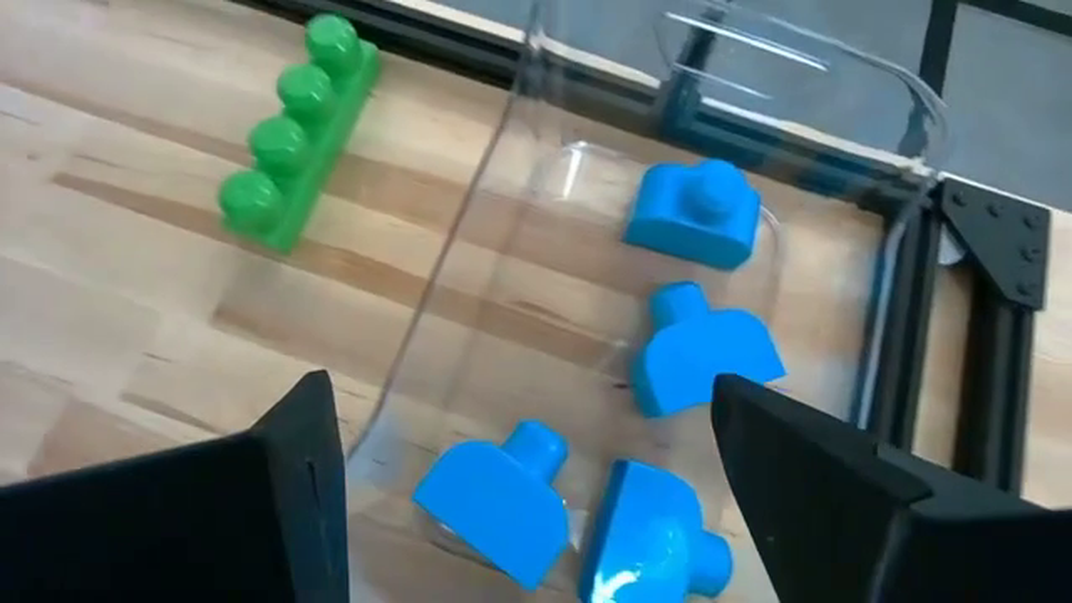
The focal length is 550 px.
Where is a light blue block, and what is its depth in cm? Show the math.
Pixel: (709, 342)
Edge pixels: (634, 362), (759, 318)
Apparent size = √((759 - 634)² + (362 - 318)²) = 133 px
True size ≈ 6.3 cm
Depth = focal length · true size / apparent size = 550 · 6.3 / 133 = 26.1 cm
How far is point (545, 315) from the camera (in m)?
0.287
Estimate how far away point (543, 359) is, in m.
0.281
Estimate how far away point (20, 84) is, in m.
0.303
